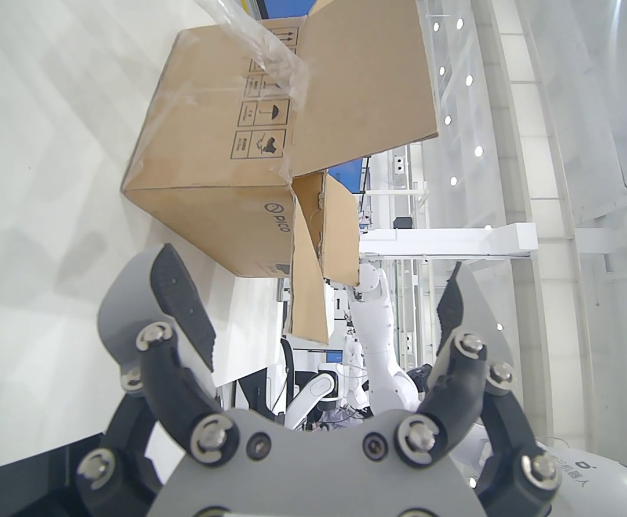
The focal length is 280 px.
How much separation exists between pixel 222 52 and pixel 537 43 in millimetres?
10088

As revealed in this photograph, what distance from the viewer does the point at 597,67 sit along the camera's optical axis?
16.677 ft

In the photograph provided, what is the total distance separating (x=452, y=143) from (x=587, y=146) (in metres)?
3.559

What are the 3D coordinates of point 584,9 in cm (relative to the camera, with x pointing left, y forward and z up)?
(-592.4, 496.6, 545.2)

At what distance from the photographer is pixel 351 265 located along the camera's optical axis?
0.605m

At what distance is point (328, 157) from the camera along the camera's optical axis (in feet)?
0.759

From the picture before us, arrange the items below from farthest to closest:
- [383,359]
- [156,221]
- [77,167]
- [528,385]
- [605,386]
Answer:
[528,385], [605,386], [383,359], [156,221], [77,167]

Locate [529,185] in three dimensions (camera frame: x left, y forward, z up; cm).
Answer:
(-540.9, 661.5, 183.8)

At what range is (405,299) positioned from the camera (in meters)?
9.131

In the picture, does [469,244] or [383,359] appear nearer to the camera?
[383,359]

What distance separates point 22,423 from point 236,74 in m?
0.346

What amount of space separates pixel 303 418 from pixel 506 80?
9.274 metres

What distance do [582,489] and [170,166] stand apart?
591 millimetres

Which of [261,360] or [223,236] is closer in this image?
[223,236]

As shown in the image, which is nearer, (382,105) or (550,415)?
(382,105)

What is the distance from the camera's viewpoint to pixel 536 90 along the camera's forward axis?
6725mm

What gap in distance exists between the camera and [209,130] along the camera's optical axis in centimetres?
26.6

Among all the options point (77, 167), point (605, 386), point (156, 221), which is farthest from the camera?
point (605, 386)

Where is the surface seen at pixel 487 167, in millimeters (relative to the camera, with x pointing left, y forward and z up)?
(-4971, 7662, 2603)

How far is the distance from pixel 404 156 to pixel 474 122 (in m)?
2.274

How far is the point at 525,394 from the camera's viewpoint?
23.238 ft

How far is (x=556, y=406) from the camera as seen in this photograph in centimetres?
599.1

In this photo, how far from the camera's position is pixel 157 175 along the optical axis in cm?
25.8
